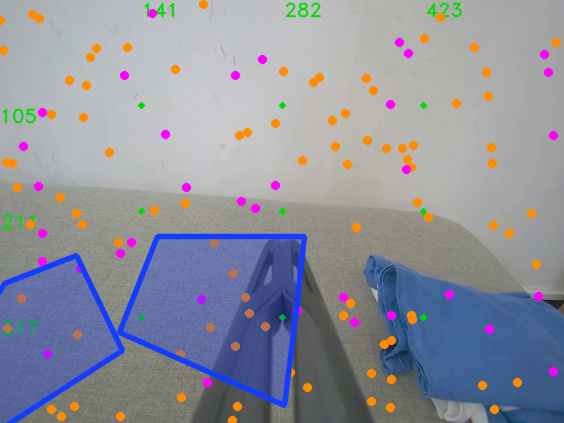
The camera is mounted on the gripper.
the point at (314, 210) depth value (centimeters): 46.1
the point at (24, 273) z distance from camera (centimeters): 28.2
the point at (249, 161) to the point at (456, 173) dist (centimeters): 42.2
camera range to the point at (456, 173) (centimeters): 58.5
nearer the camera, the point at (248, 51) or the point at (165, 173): point at (248, 51)
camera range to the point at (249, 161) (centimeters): 58.5
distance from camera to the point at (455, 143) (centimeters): 55.0
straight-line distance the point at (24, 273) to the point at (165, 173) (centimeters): 35.3
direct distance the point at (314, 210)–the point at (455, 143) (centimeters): 32.3
